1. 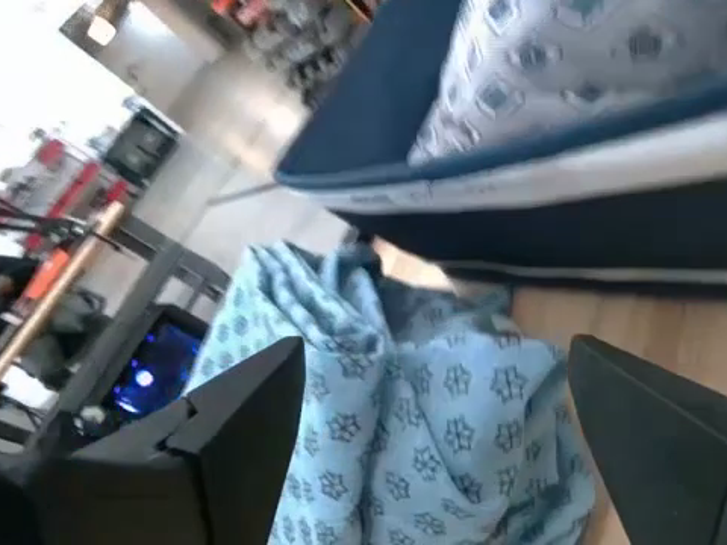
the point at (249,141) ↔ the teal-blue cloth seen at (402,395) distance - 439.4 centimeters
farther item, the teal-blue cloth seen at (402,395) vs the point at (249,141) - the point at (249,141)
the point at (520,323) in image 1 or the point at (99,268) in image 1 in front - the point at (520,323) in image 1
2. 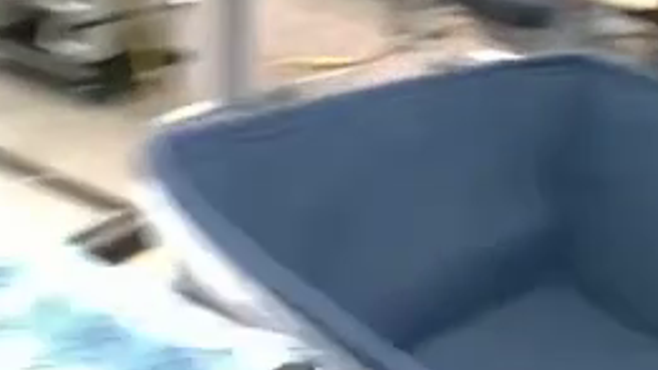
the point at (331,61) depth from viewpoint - 330.1 centimeters
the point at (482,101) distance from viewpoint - 37.3 centimeters
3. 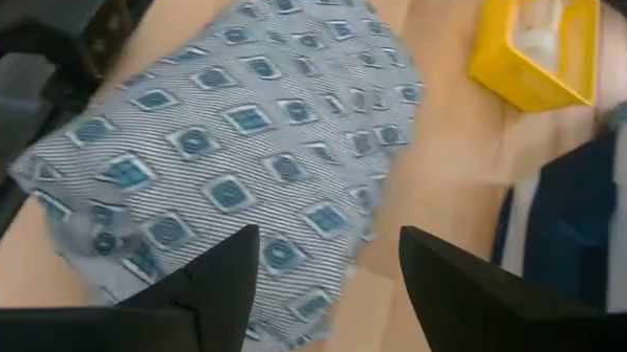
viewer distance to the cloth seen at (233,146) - 16.8 centimeters
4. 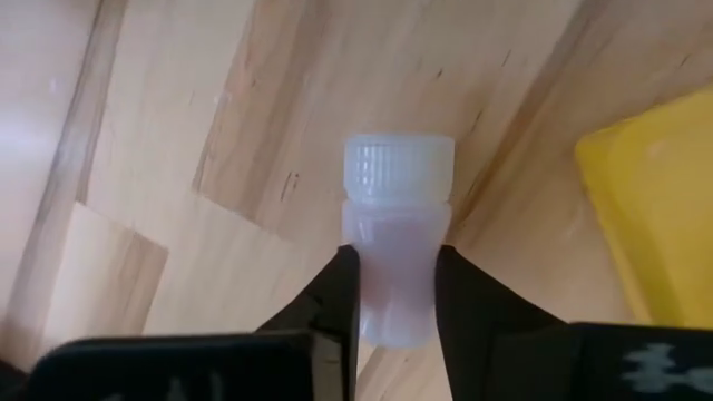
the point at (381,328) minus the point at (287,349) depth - 7.1 centimeters
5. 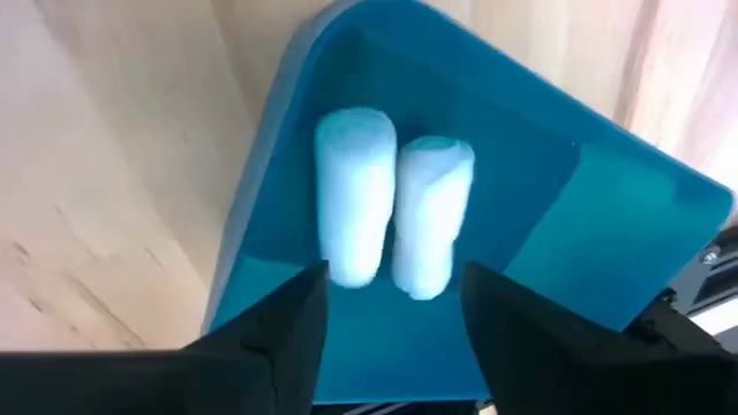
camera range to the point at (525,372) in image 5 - 7.4 centimeters
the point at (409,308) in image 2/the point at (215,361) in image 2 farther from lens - the point at (409,308) in image 2
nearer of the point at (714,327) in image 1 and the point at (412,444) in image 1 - the point at (412,444) in image 1
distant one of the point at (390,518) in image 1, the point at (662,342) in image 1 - the point at (662,342) in image 1
